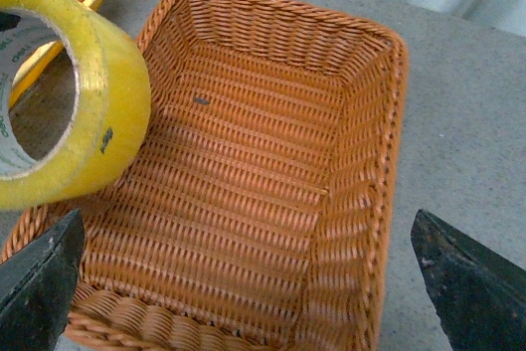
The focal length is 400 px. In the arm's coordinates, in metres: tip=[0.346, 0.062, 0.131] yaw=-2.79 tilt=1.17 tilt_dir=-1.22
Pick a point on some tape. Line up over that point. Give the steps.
Tape: pixel (103, 100)
Spot straight below the gripper: (211, 343)
Offset right in the image ≈ -0.052 m
Offset up in the image ≈ 0.070 m
Image right, in the arm's axes = (cos(yaw), sin(yaw)) = (cos(-2.79), sin(-2.79)) = (-0.939, -0.344)
Image up, in the arm's axes = (-sin(yaw), cos(yaw)) = (0.344, -0.939)
Move = offset right × image right + offset up × image up = -0.052 × (-0.939, -0.344) + 0.070 × (0.344, -0.939) = (0.073, -0.048) m
Target = tip + move = (0.346, 0.062) + (0.073, -0.048) = (0.419, 0.014) m
Length of the move = √(0.073² + (-0.048)²) = 0.087 m
Already lined up (within 0.02 m)? 0.087 ≥ 0.02, so no
